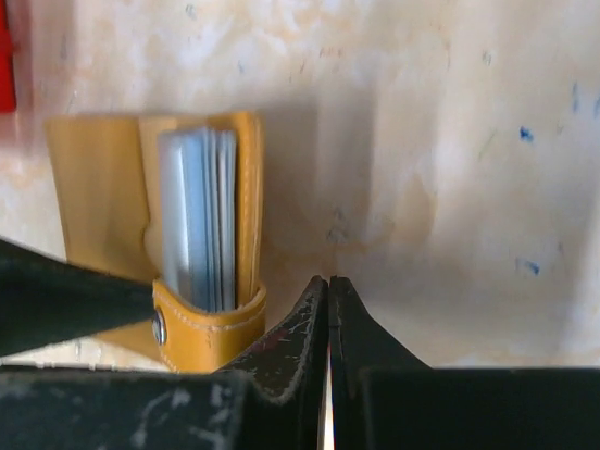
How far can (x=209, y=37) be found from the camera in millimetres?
166

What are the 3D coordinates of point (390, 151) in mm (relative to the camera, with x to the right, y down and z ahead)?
(27, -21, 135)

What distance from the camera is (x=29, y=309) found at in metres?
0.18

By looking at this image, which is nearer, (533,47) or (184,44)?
(533,47)

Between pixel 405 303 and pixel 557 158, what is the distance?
59 millimetres

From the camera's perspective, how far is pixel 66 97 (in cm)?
22.0

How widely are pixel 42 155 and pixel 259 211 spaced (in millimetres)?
150

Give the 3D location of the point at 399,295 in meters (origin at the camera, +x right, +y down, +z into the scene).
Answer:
(0.030, 0.021, 0.141)

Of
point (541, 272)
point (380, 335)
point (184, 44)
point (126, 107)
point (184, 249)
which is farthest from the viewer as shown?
point (126, 107)

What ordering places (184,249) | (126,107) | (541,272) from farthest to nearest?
1. (126,107)
2. (184,249)
3. (541,272)

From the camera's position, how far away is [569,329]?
115 millimetres

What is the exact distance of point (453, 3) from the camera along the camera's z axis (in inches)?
4.64

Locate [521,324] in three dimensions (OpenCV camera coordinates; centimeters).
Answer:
(6.0, 2.7, 12.1)

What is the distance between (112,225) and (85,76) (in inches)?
2.59

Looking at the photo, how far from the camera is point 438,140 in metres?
0.13

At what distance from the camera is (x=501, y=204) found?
119mm

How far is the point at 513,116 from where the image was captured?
11.4 centimetres

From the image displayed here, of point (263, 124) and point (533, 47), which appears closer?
point (533, 47)

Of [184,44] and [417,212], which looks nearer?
[417,212]

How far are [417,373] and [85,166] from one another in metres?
0.20

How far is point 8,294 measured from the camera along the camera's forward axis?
0.559ft

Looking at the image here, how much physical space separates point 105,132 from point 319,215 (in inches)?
4.02

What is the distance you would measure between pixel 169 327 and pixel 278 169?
62mm
